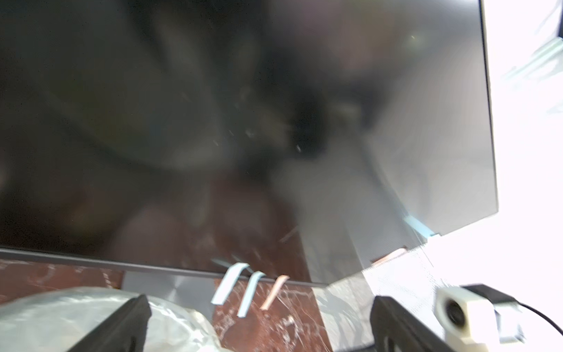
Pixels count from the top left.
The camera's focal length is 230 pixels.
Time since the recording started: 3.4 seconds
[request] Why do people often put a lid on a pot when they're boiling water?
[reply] To heat it faster
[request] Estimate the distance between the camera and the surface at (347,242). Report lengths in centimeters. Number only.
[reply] 37.5
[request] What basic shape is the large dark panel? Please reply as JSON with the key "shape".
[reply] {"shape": "rectangle"}
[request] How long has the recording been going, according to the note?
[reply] The recording has been going for 3.4 seconds.
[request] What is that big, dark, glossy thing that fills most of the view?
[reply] A monitor or TV screen
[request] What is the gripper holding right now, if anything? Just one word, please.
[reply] Nothing
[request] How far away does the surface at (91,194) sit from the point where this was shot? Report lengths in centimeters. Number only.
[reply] 15.9
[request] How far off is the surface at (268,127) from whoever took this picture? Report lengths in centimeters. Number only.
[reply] 15.7
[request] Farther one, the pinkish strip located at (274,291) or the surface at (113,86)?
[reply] pinkish strip located at (274,291)
